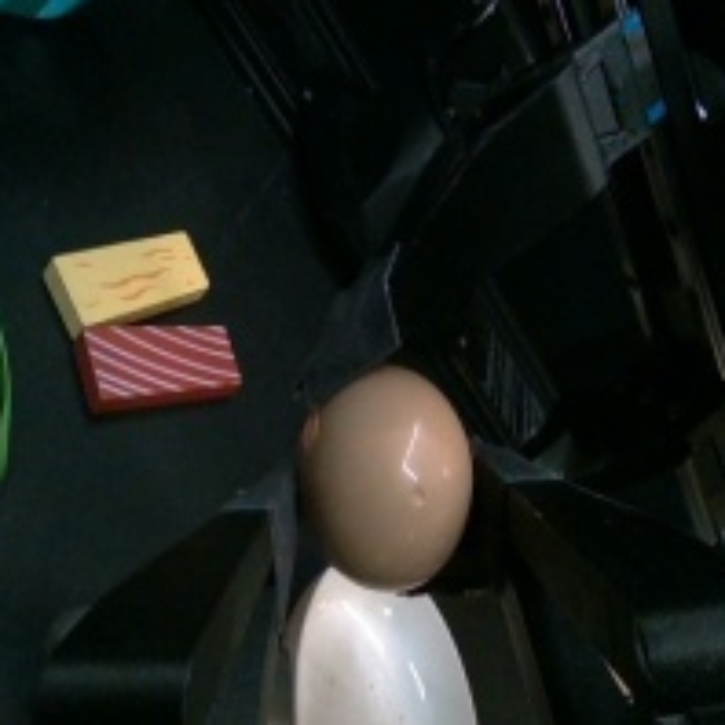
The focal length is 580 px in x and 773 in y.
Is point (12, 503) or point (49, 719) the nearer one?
point (49, 719)

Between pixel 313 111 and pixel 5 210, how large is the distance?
0.249m

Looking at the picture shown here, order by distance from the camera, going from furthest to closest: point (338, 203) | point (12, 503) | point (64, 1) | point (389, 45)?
point (389, 45) → point (338, 203) → point (64, 1) → point (12, 503)

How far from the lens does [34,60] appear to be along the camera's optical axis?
0.889 feet

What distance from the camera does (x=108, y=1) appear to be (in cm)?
32.5

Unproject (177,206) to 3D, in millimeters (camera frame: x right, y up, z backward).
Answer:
(-98, 62, -308)

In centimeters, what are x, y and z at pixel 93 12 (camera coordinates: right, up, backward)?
(-14.5, 14.1, -31.3)

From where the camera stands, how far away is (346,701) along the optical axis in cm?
26.4

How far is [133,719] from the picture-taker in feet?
0.225

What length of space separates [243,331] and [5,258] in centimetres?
11.6

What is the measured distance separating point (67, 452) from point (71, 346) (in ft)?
0.115

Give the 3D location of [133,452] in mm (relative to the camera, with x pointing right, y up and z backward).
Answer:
(-94, -28, -235)

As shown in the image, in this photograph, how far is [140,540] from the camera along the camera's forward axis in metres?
0.223

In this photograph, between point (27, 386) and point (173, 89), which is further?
point (173, 89)

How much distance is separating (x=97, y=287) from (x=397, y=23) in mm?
399

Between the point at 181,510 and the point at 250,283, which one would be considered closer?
the point at 181,510

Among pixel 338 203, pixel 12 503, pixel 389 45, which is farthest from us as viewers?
pixel 389 45

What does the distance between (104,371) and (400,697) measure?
0.183 metres

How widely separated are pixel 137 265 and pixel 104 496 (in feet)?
0.266

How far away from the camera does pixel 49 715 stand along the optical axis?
69 mm

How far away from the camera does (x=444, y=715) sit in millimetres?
287

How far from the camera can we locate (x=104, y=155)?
0.926 ft

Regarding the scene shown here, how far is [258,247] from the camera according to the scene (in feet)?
1.143
